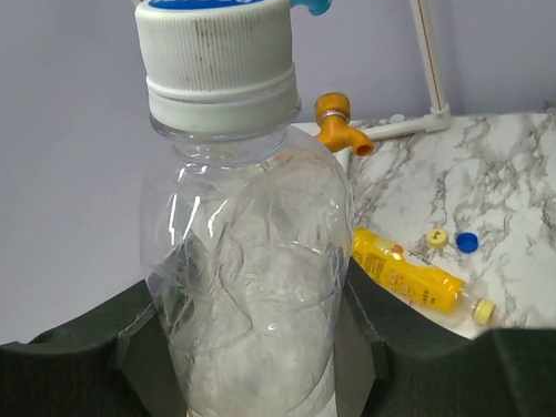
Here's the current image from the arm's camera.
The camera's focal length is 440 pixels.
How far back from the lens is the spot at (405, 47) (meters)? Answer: 0.814 meters
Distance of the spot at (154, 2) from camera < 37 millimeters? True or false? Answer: False
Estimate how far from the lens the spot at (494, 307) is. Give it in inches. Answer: 21.4 inches
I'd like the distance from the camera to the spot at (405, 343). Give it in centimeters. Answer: 7.4 centimeters
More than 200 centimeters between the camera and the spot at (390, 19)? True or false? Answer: False
